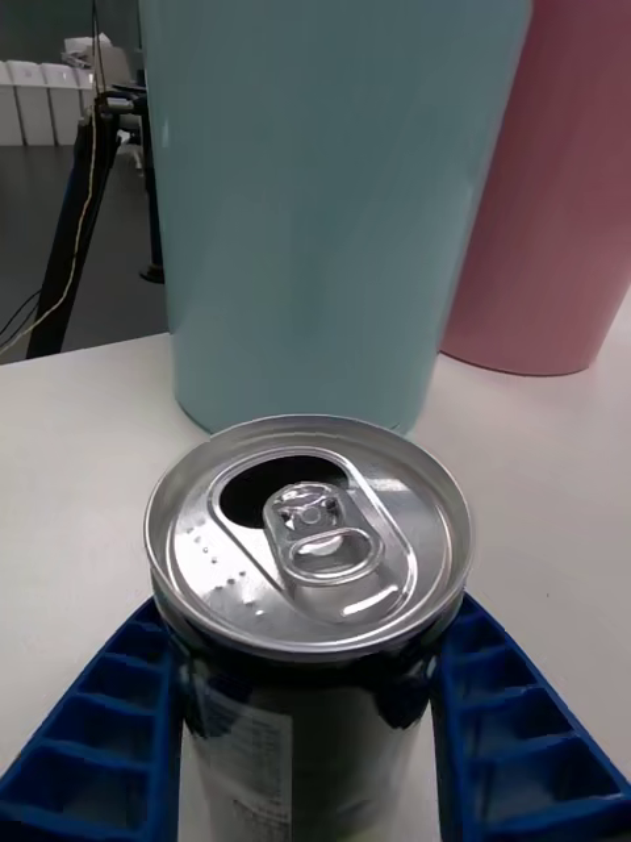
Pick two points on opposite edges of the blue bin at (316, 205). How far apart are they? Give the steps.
Physical size ~ 13.4 cm
Opposite edges: (161, 215), (473, 215)
Size in pixels = 473 - 161 = 312 px
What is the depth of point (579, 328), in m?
0.332
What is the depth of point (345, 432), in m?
0.130
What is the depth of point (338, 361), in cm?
22.3
